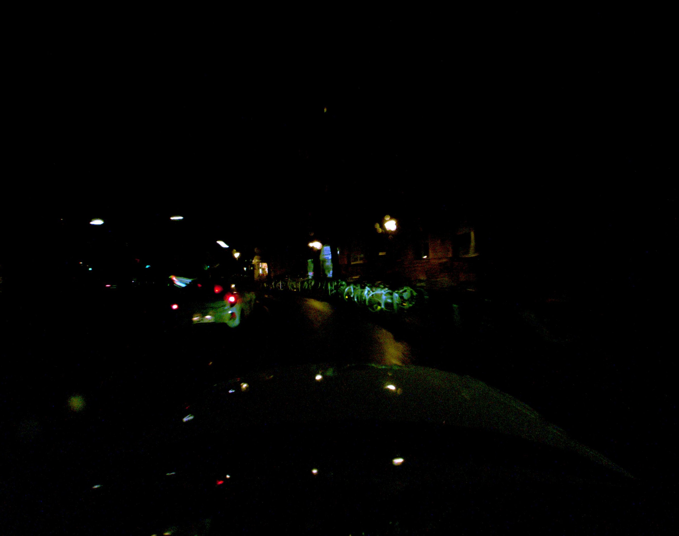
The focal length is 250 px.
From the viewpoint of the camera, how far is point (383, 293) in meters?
8.50

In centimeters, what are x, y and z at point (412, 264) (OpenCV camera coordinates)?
(406, -12, 1508)

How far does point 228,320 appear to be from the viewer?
19.4 ft

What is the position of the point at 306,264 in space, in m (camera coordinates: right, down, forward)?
(-3.85, -0.18, 26.16)

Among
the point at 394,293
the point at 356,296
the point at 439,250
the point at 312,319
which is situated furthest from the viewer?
the point at 439,250

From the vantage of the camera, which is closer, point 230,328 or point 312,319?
point 230,328

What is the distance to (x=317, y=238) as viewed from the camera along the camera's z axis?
928 inches

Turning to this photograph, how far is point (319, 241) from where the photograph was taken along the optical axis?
23655mm

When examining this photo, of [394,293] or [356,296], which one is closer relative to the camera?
[394,293]

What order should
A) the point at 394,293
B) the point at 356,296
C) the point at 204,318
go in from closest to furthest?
1. the point at 204,318
2. the point at 394,293
3. the point at 356,296

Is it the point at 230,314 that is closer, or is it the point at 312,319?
the point at 230,314

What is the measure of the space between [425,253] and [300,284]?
863 centimetres

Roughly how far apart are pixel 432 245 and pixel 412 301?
5.93 metres

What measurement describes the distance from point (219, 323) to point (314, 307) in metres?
4.82

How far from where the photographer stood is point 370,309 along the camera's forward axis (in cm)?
889

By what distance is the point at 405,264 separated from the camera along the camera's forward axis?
15.6 m

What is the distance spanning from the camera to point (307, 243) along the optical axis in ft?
84.5

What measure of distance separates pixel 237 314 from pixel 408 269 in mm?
11494

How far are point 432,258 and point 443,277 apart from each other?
4.44ft

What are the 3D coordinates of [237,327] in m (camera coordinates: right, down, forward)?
(-2.51, 1.40, 5.95)

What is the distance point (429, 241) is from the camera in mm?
13946

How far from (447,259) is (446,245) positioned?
2.36 feet

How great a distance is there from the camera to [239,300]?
6383mm
